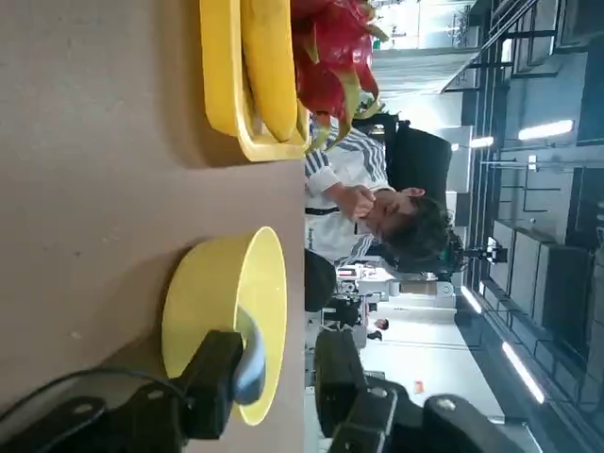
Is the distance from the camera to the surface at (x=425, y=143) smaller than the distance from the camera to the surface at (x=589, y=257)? yes
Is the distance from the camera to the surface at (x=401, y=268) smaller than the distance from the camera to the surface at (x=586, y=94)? yes
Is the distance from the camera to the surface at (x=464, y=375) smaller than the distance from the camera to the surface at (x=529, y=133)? no
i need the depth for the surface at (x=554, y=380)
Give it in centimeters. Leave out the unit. 468
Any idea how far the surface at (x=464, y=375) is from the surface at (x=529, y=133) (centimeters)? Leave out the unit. 374
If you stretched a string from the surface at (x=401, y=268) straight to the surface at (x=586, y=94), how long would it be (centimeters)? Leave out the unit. 450
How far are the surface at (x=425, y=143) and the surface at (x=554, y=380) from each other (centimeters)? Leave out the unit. 502
